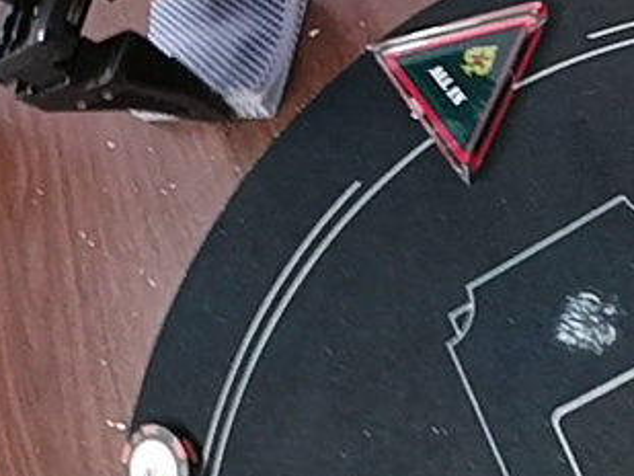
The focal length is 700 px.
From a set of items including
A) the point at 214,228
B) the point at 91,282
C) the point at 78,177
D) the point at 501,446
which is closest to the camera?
the point at 501,446

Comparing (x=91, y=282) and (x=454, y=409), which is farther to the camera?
(x=91, y=282)

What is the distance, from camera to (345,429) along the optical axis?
0.768 feet

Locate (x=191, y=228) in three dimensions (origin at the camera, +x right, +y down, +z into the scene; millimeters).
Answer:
(-55, -4, 301)

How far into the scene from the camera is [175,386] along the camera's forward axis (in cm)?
28.0

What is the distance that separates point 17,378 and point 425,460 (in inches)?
9.32

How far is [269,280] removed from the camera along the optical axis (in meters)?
0.27

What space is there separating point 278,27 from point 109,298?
146mm

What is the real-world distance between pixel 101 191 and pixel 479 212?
201 millimetres

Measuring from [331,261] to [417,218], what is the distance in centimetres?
3.6

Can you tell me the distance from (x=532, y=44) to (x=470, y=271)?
84 mm

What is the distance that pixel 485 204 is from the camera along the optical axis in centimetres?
22.7

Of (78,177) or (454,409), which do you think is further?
(78,177)

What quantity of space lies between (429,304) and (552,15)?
11.2 centimetres

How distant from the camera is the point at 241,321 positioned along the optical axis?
270 millimetres

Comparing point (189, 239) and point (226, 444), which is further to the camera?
point (189, 239)

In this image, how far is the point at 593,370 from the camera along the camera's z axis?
194 millimetres

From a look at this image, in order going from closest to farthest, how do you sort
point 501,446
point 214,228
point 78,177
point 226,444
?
point 501,446 → point 226,444 → point 214,228 → point 78,177

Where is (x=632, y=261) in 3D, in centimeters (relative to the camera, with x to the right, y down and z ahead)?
(9.5, 0.8, 19.6)

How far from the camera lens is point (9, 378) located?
35.2 cm

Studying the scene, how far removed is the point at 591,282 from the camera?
0.20 metres

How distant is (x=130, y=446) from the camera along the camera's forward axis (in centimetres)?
27.7

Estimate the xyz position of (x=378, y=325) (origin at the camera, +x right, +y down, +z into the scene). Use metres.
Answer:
(0.021, 0.030, 0.237)
